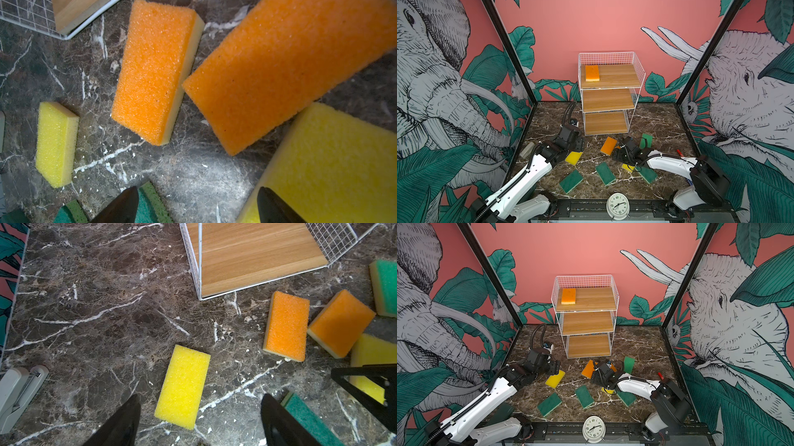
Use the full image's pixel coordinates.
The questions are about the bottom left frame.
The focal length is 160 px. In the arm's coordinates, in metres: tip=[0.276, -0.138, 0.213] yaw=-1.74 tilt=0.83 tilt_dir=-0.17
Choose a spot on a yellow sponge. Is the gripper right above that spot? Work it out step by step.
Yellow sponge: pixel (182, 387)
Going straight down, the gripper lands at: (198, 386)
Offset right in the image ~ -0.026 m
Offset up in the image ~ 0.000 m
Image right, in the arm's axes = (cos(yaw), sin(yaw)) = (cos(-1.74), sin(-1.74)) = (-0.168, -0.986)
Image up, in the arm's axes = (-sin(yaw), cos(yaw)) = (0.986, -0.168)
Move = offset right * image right + offset up * image up = -0.026 * (-0.168, -0.986) + 0.000 * (0.986, -0.168) = (0.004, 0.026) m
New position = tip + move = (0.276, -0.138) + (0.004, 0.026) = (0.280, -0.112) m
Length of the move = sqrt(0.004**2 + 0.026**2) = 0.026 m
Lined up (within 0.02 m)? 0.026 >= 0.02, so no
